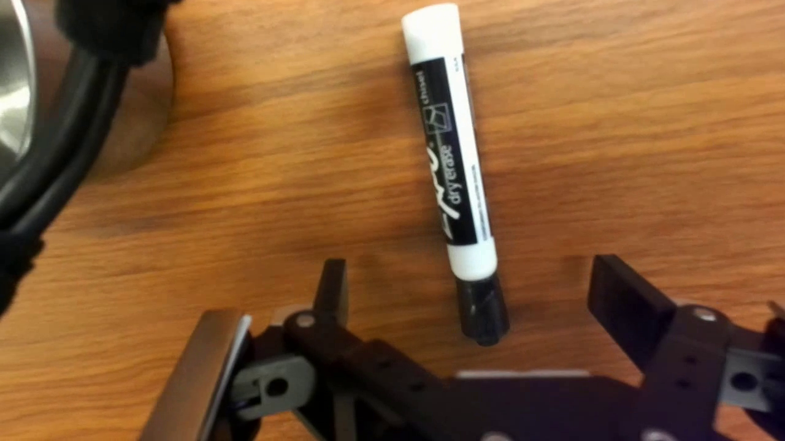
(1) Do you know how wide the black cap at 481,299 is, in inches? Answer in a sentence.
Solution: The span of the black cap at 481,299 from edge to edge is 0.7 in.
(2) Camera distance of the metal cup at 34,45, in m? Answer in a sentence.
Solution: The z-distance from the camera to the metal cup at 34,45 is 0.109 m.
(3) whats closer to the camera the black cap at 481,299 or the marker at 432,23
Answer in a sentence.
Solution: In this photo, of the black cap at 481,299 and the marker at 432,23, the one closer to the camera is the marker.
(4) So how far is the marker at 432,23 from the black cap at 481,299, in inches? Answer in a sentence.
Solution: The estimated distance from the black cap at 481,299 to the marker at 432,23 is 3.8 in.
